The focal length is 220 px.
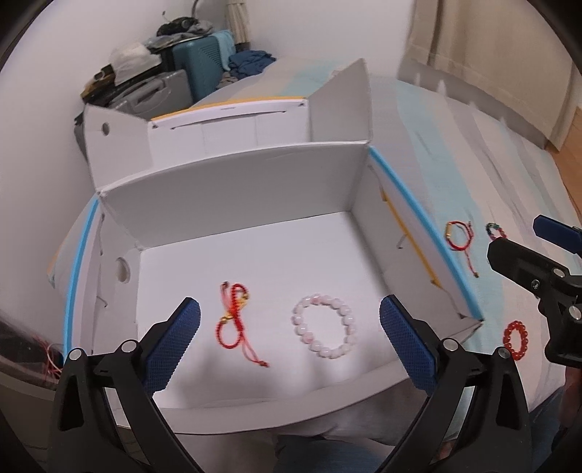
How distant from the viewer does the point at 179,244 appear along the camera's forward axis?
0.29 meters

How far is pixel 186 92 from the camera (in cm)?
69.2

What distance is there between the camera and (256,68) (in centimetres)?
84.0

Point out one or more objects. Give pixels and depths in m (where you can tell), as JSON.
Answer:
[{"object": "pink bead bracelet", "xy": [324, 326]}, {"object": "red cord bracelet", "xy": [233, 320]}, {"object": "white box", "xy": [236, 189], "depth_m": 0.254}]

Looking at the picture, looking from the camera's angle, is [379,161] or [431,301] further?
[379,161]

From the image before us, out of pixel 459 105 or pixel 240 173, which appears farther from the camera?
pixel 459 105

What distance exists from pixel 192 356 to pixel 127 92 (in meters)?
0.82

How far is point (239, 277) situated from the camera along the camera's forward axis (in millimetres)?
268

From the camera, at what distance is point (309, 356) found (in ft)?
0.70

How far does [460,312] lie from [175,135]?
52.3 centimetres

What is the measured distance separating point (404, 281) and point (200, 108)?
1.521ft

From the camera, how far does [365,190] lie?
0.911ft

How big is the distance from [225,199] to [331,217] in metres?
0.16

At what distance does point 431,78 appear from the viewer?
78.1 centimetres

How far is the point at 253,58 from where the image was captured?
82.6 cm

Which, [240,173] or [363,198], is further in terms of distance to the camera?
[363,198]

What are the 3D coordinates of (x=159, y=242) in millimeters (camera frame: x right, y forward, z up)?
(-188, 283, -6)

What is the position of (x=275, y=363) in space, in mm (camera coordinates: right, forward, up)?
(-14, 210, -132)
